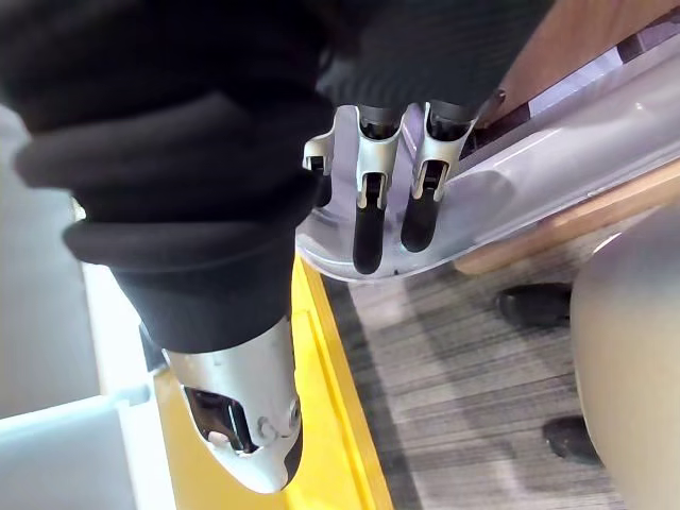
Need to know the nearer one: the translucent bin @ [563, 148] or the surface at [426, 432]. the translucent bin @ [563, 148]
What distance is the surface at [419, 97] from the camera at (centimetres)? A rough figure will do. 7 cm
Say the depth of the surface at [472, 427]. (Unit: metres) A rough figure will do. 0.57 m
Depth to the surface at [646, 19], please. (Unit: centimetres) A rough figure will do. 13 cm
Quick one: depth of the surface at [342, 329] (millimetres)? 715 mm
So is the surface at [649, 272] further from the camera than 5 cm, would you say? yes
